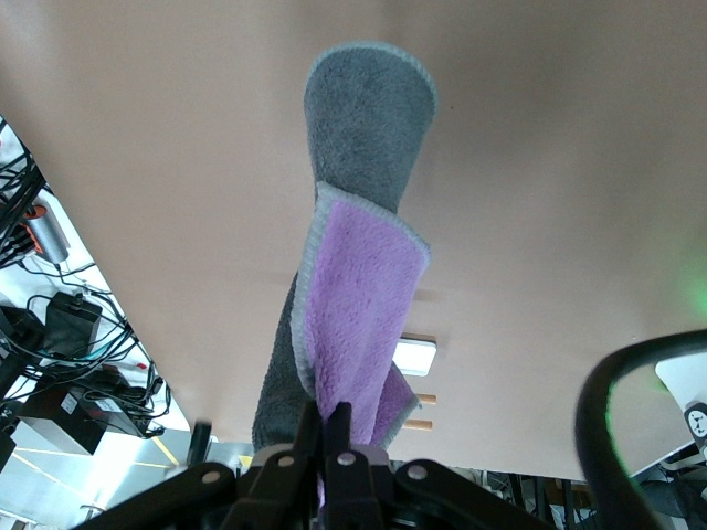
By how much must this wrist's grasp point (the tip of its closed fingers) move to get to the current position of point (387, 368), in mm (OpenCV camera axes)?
(24, -17, 16)

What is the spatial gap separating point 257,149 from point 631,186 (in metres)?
0.41

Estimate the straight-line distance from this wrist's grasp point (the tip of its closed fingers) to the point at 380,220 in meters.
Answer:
0.08

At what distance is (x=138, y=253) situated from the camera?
0.61 metres

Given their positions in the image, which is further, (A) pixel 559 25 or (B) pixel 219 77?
(B) pixel 219 77

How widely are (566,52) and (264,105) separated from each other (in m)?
0.28

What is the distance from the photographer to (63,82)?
43.1cm

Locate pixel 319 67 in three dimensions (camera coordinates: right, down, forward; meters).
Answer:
(-0.018, -0.099, 0.211)

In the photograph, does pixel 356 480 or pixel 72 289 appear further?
pixel 72 289

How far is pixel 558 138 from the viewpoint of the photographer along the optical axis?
0.43 m

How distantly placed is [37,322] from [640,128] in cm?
100.0

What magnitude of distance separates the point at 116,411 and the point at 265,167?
791 mm

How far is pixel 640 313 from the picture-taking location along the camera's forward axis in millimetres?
608

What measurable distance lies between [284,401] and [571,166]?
418mm

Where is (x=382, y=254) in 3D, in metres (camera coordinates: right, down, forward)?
(0.011, -0.005, 0.171)

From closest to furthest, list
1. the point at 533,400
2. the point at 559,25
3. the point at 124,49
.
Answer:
the point at 559,25, the point at 124,49, the point at 533,400

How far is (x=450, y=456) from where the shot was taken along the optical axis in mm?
1033

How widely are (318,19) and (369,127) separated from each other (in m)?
0.24

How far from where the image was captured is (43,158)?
1.647ft

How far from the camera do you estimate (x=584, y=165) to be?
45.2cm

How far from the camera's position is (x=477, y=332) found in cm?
67.4

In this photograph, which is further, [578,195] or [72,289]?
[72,289]

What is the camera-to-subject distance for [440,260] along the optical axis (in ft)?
1.86

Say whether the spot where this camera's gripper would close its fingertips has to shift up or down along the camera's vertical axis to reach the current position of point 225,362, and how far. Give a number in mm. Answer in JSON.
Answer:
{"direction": "down", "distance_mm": 122}

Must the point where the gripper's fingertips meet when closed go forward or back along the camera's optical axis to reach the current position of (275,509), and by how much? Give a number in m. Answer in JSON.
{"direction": "back", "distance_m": 0.074}

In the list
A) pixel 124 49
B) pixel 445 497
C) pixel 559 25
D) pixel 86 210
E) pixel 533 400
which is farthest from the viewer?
pixel 533 400

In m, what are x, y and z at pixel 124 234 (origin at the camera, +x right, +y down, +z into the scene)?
(-0.317, -0.044, 0.581)
